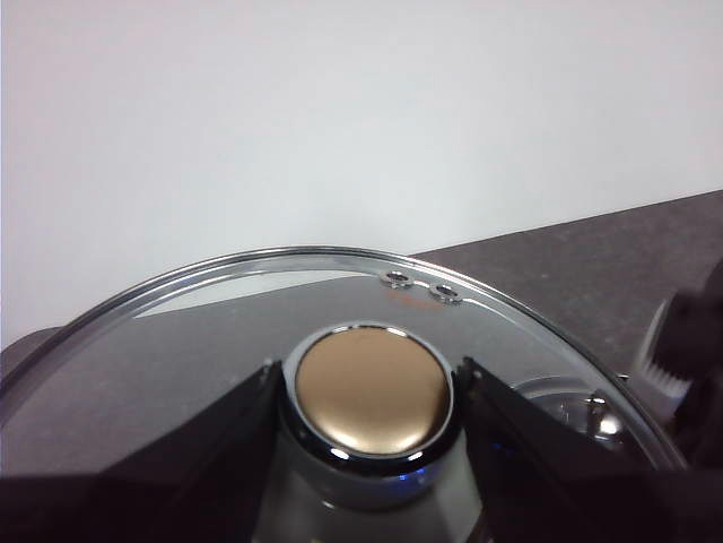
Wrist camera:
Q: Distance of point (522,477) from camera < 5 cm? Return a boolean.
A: false
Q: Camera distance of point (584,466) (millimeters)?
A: approximately 80 mm
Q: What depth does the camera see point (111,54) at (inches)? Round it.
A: approximately 25 in
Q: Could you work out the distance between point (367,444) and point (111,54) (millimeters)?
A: approximately 677 mm
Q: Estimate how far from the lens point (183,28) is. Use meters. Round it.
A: approximately 0.62 m
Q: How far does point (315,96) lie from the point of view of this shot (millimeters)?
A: approximately 699 mm
